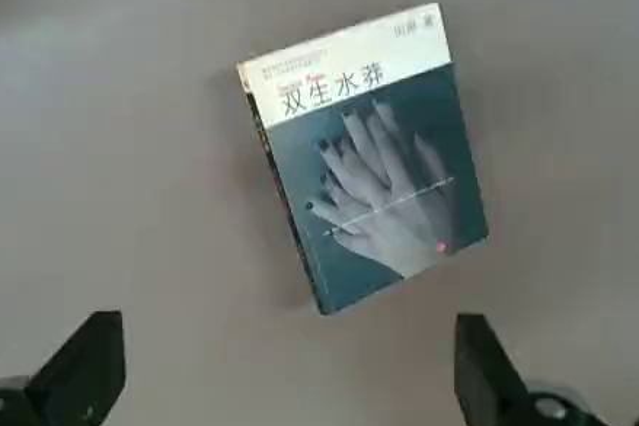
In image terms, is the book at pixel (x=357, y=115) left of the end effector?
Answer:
no
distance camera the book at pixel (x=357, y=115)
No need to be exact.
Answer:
44 cm
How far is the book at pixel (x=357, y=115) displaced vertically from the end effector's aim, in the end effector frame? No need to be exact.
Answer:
up 3 cm
